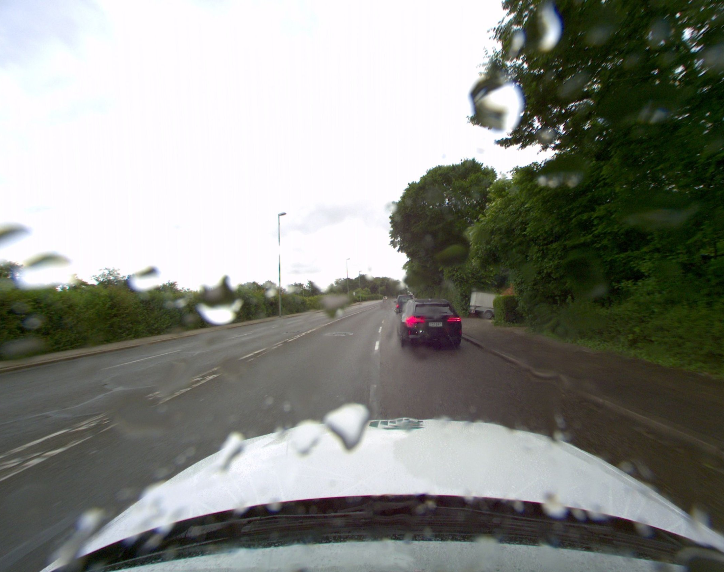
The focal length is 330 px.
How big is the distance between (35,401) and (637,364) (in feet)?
34.1

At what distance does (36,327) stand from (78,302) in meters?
1.82

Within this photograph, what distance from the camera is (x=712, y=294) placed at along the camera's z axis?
5371mm

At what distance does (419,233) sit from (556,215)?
866 inches

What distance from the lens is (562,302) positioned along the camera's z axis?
9.92 metres

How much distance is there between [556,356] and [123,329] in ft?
59.3

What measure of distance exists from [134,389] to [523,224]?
1090cm

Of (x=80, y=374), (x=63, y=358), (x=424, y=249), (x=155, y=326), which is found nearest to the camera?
(x=80, y=374)

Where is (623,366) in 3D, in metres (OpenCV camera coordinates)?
(4.91, 1.48, 5.66)

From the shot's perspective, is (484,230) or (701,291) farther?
(484,230)

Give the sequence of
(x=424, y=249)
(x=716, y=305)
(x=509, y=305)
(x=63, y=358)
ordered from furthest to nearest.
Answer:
(x=424, y=249)
(x=509, y=305)
(x=63, y=358)
(x=716, y=305)

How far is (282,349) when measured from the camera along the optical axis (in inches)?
402

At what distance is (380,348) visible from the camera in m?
9.71

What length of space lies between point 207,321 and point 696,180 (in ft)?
79.7

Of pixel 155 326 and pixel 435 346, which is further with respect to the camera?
pixel 155 326

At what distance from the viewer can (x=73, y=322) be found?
13829 mm

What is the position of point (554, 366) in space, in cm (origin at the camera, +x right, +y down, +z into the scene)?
(382, 157, 610)

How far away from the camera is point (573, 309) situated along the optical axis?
27.2 feet

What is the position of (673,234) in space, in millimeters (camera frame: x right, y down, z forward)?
(5777, -940, 5572)

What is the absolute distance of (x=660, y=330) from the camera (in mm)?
5697

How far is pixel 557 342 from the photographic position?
8473 millimetres

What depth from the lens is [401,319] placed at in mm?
9178

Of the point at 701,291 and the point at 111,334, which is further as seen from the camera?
the point at 111,334
